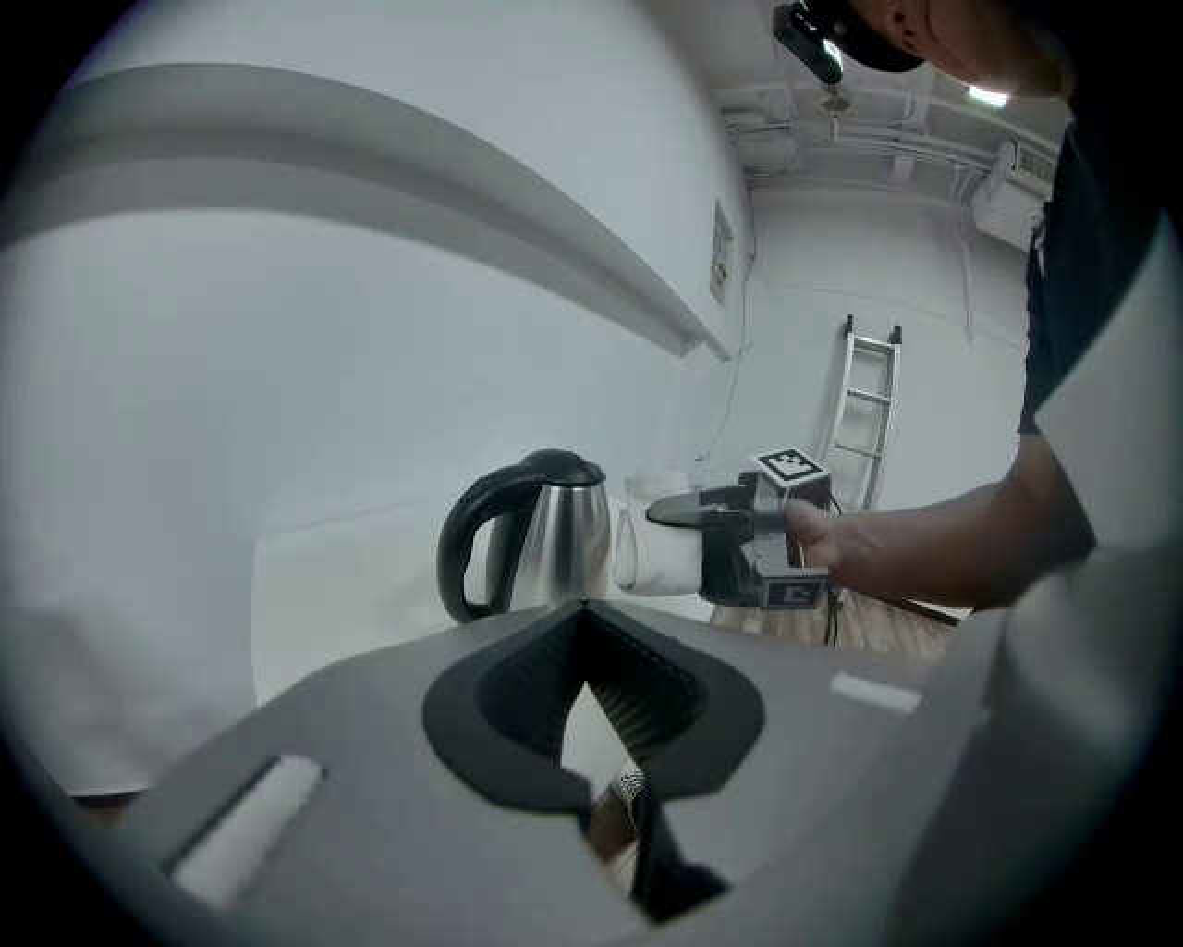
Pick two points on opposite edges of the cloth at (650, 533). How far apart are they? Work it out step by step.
Real size ~ 8.0 cm
Endpoints: (618, 533), (699, 533)
Size in pixels = 699 - 618 = 81 px
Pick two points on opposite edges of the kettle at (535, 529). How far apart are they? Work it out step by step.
Real size ~ 16.9 cm
Endpoints: (438, 548), (609, 516)
Size in pixels = sqrt((609 - 438)**2 + (548 - 516)**2) = 174 px
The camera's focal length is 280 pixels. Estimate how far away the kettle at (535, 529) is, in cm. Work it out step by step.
Distance = focal length * real size / size in pixels = 280 * 16.9 / 174 = 27.2 cm
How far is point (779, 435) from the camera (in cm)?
173.1
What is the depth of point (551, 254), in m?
0.62
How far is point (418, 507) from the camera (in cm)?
54.5
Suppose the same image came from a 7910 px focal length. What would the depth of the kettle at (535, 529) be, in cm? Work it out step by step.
Distance = focal length * real size / size in pixels = 7910 * 16.9 / 174 = 768.3 cm
